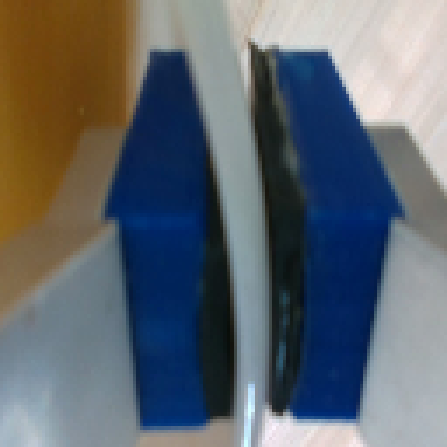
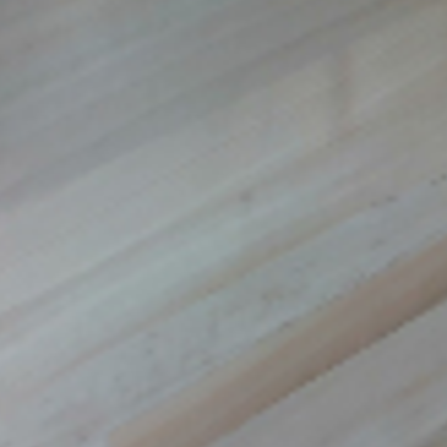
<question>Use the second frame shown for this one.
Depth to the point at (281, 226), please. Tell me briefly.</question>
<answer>That's 36.9 centimetres.</answer>
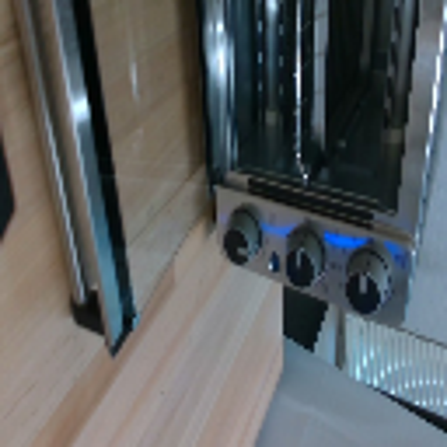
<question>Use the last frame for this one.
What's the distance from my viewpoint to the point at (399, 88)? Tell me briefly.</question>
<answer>43.4 centimetres, roughly.</answer>
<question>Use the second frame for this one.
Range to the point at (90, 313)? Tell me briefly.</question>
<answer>Roughly 33.8 centimetres.</answer>
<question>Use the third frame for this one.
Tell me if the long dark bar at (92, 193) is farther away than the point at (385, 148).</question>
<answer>No.</answer>
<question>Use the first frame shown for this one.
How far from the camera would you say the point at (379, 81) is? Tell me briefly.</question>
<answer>It's 30.2 centimetres away.</answer>
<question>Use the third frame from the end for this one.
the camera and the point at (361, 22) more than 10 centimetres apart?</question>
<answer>Yes.</answer>
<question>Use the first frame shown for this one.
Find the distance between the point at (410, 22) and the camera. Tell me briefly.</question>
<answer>It's roughly 28.8 centimetres from the lens.</answer>
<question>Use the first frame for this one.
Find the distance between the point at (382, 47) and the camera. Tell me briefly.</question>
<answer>Its depth is about 29.4 centimetres.</answer>
